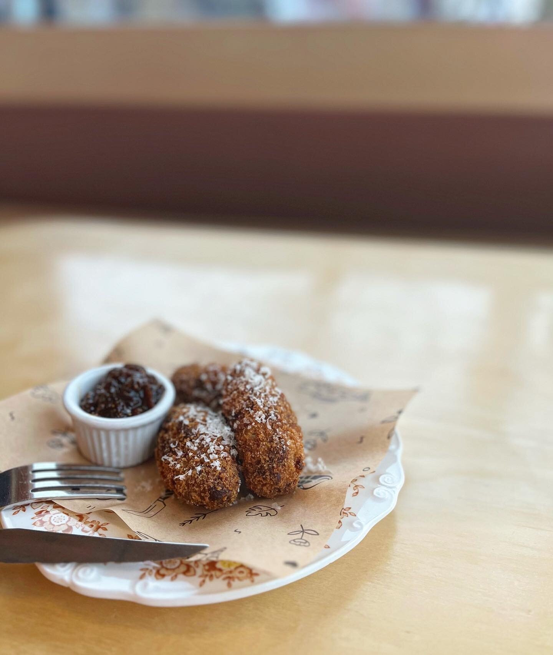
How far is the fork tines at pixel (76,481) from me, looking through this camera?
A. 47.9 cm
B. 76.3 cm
A
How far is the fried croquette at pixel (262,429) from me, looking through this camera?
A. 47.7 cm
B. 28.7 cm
A
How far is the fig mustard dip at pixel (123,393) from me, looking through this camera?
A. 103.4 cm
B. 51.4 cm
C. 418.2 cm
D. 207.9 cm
B
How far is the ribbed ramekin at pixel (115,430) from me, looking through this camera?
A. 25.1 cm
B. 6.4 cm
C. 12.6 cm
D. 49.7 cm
D
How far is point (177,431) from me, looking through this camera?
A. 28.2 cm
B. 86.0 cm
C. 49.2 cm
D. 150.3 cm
C
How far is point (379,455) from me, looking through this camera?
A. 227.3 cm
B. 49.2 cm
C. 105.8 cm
B
